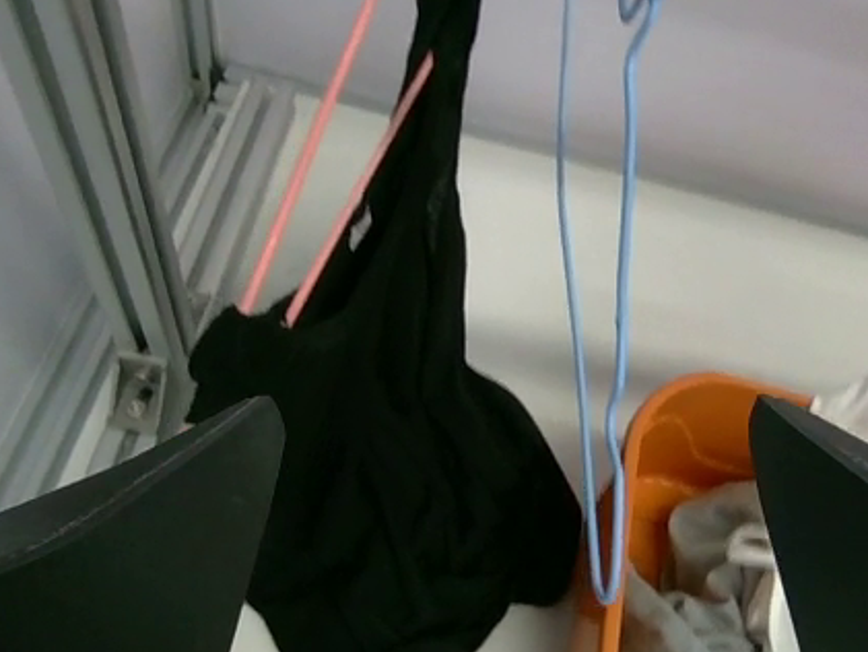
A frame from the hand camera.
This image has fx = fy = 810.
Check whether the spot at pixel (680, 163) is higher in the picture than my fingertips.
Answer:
Yes.
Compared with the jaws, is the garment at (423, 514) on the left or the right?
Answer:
Left, judging by the image.
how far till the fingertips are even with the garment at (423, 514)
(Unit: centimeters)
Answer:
17.7cm along the approach axis.
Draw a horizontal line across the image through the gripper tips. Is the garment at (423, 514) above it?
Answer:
No.
